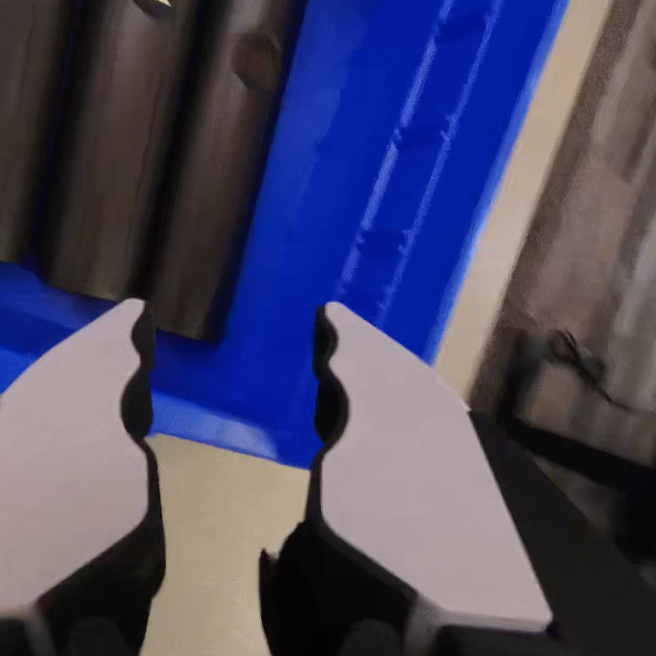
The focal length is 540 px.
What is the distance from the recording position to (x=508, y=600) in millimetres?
68

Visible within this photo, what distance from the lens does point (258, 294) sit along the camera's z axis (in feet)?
0.869

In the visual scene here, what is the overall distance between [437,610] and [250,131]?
0.665 ft

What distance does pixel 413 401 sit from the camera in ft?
0.325

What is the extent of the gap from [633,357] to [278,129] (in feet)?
6.741

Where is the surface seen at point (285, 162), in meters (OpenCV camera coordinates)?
(-0.024, -0.081, 0.265)

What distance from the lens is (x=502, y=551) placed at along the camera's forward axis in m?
0.074

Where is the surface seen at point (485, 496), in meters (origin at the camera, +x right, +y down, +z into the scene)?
(0.021, 0.024, 0.082)

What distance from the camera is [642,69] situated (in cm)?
176.8

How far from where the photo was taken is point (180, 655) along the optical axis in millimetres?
275

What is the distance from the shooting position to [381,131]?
0.247 meters

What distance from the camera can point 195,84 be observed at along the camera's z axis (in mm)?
217

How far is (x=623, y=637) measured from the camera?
6.6 centimetres

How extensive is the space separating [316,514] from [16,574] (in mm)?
39

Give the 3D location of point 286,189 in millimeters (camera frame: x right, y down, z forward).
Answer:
(-24, -69, 268)
